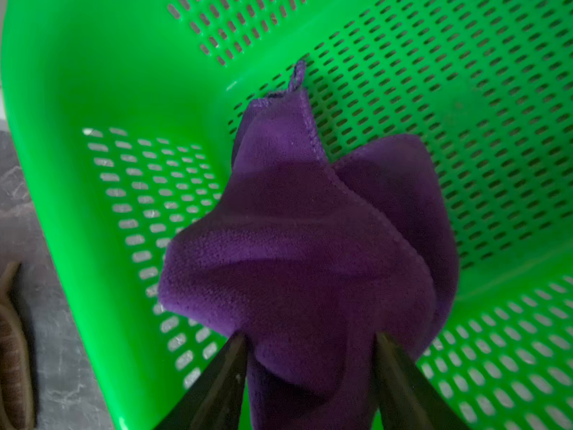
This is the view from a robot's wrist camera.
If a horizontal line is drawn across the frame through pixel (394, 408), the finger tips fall above it.
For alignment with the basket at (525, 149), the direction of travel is right.
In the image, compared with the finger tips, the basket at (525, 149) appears higher.
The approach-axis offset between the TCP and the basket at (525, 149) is 86 mm.
